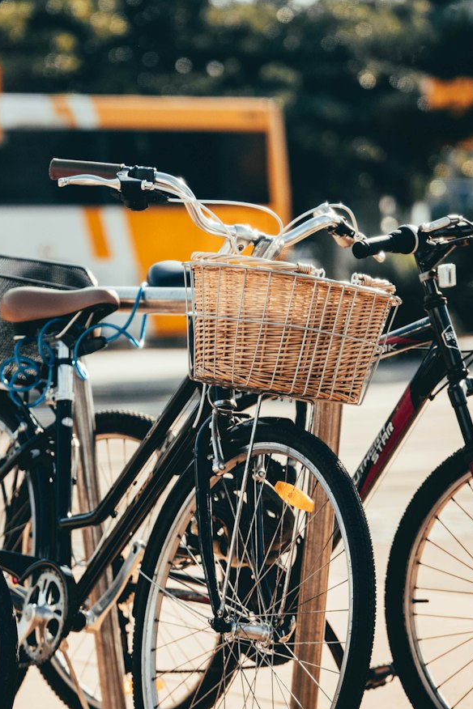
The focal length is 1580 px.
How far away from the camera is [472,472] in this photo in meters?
3.30

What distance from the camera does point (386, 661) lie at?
4256 millimetres

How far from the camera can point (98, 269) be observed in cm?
2148

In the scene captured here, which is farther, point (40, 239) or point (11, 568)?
point (40, 239)

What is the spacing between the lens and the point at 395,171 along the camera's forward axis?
31663mm

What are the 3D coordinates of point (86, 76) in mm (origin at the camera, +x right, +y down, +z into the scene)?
(-3048, -5645, 31975)

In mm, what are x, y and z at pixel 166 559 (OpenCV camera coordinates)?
(-145, 425, 3276)

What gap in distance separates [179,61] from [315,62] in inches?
120

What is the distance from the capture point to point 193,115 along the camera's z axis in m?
22.2

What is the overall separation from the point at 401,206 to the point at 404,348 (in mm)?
30480

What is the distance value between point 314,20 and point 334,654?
107 ft

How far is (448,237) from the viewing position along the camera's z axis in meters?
3.32

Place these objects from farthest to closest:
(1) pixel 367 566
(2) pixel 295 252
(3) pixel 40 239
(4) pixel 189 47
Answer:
(4) pixel 189 47 → (2) pixel 295 252 → (3) pixel 40 239 → (1) pixel 367 566

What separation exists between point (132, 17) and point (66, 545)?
31493mm

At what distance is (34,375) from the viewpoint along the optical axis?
12.3ft

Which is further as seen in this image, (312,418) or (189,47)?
(189,47)

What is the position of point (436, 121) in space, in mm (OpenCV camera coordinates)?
(2720, -3173, 21509)

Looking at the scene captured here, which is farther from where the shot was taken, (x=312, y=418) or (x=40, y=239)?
(x=40, y=239)

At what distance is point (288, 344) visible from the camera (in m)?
3.01

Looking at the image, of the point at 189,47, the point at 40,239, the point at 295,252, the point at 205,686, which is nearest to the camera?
the point at 205,686

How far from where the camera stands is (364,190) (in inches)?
1275

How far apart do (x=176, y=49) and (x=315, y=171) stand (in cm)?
438

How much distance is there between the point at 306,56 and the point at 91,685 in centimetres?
3121
